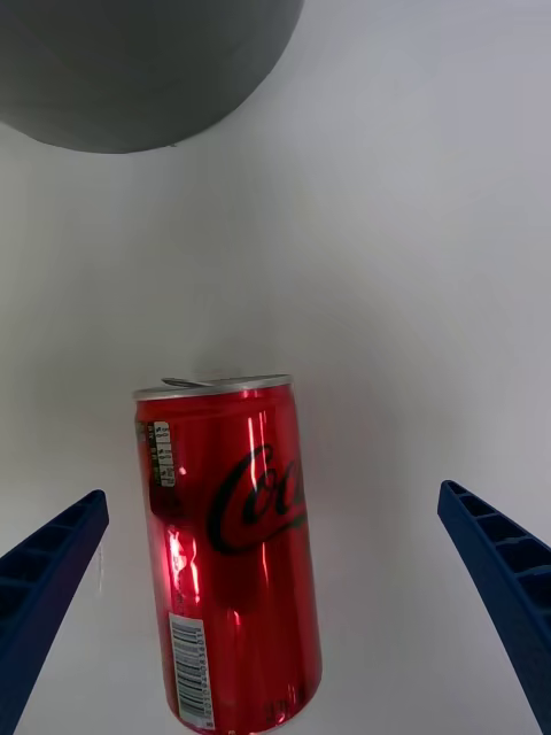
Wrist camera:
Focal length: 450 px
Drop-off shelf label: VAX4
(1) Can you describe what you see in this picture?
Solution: A shiny red Coca-Cola can is on a white surface between two dark blue gripper fingers, with part of a rounded gray object at the top left.
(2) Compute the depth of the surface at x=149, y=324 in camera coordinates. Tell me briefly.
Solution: Close to 17.8 cm.
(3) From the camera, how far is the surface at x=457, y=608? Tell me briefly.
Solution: Roughly 18.1 cm from the viewpoint.
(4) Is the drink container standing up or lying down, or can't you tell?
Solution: I can't tell for sure from this angle, since I see its side and only the edge of its top.
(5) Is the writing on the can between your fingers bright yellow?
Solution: No, the large writing on the can is black.
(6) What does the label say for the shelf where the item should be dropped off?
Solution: The drop-off shelf label is VAX4.
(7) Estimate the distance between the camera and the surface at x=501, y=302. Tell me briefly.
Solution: Its depth is about 17.9 cm.
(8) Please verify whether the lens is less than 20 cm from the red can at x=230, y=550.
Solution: Yes
